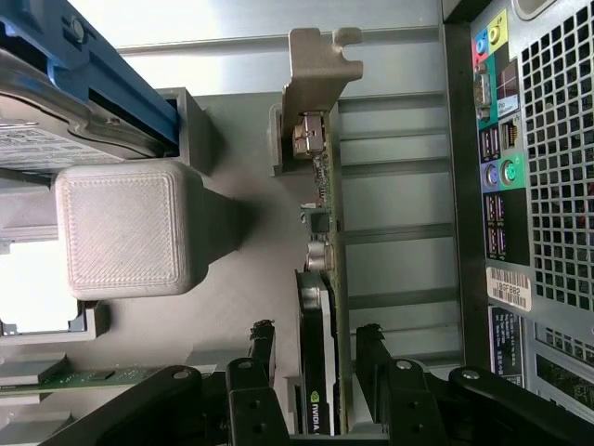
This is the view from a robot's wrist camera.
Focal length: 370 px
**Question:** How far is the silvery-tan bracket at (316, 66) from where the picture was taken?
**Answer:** Looks like 9.5 centimeters.

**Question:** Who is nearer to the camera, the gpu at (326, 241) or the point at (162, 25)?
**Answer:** The gpu at (326, 241) is nearer.

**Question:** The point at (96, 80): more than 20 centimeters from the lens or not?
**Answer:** No

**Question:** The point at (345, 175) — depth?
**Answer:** About 22.1 centimeters.

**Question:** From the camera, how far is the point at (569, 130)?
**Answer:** I'd say 14.0 centimeters.

